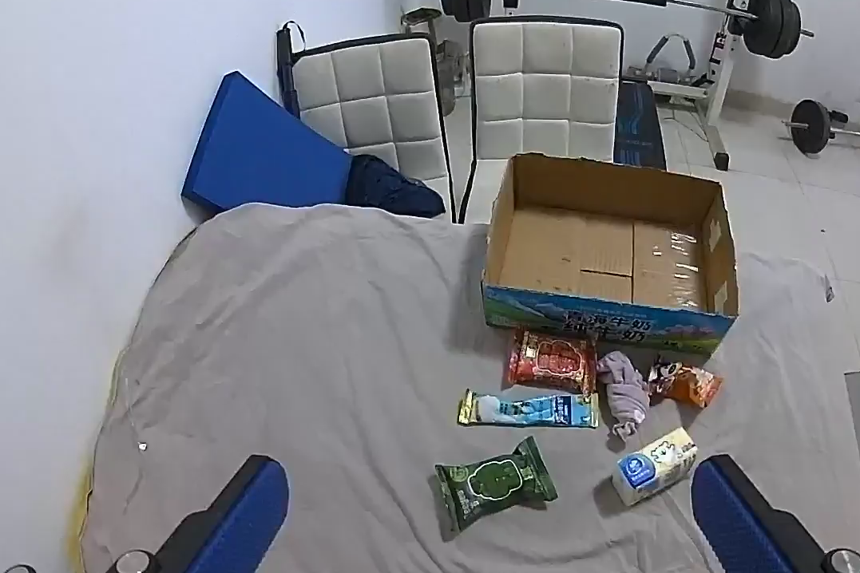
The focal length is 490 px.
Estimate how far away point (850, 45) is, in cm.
162.3
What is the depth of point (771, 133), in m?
2.013
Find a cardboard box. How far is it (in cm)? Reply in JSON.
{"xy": [612, 252], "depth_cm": 65.5}
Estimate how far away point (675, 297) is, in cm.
61.4
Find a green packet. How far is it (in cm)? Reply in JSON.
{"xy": [487, 487], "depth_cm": 48.9}
